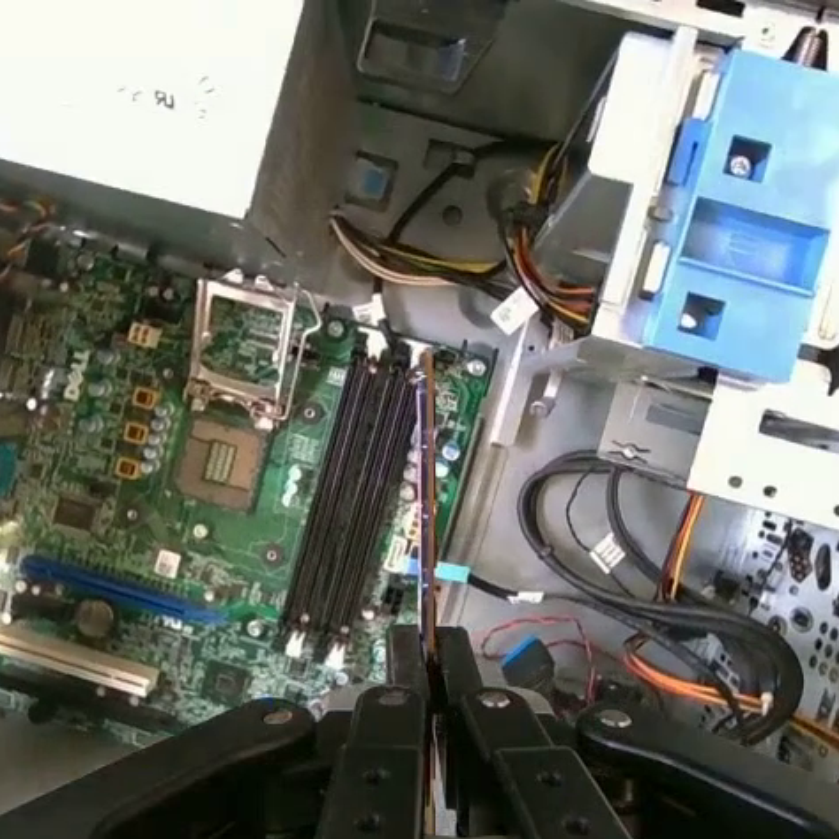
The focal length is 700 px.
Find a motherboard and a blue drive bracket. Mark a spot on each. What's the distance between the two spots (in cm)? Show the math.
Motherboard: pixel (199, 459), depth: about 35.4 cm
Blue drive bracket: pixel (758, 172), depth: about 18.8 cm
Difference in the image plane: about 21.2 cm
Depth difference = 35.4 - 18.8 = 16.6 cm
Total distance = sqrt(difference in the image plane^2 + depth difference^2) = sqrt(21.2^2 + 16.6^2) = 26.9 cm
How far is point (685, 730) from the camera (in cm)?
10.2
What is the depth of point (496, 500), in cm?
36.2
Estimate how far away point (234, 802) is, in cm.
9.5
